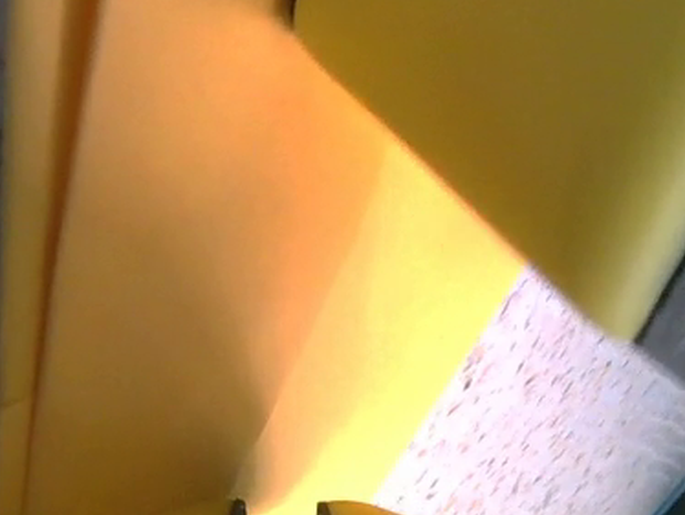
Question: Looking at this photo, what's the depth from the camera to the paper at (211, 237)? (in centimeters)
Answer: Roughly 7.1 centimeters

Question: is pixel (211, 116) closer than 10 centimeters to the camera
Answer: Yep

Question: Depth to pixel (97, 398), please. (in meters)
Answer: Roughly 0.068 meters

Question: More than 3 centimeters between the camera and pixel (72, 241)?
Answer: Yep

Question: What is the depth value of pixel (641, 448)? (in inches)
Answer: Roughly 11.2 inches

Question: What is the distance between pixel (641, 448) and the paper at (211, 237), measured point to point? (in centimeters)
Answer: Roughly 26.1 centimeters

